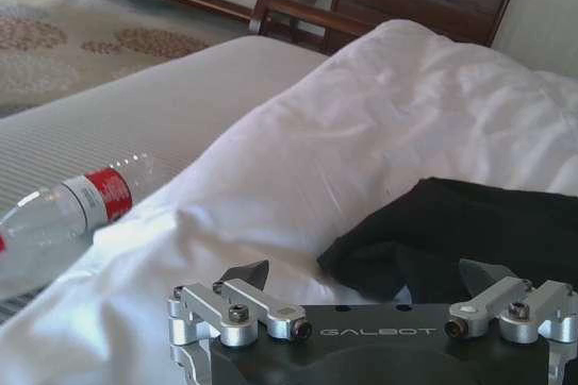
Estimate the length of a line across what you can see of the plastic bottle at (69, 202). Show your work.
Real size ≈ 6.1 cm
Endpoints: (60, 184), (85, 232)
Apparent size = √((85 − 60)² + (232 − 184)²) = 54 px
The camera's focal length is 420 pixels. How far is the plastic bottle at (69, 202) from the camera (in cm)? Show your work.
Depth = focal length × real size ÷ apparent size = 420 × 6.1 ÷ 54 = 47.4 cm
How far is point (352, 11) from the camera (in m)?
2.946
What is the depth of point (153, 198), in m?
0.314
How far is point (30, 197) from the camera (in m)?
0.454
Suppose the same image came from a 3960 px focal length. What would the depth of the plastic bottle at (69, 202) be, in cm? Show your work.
Depth = focal length × real size ÷ apparent size = 3960 × 6.1 ÷ 54 = 447.3 cm
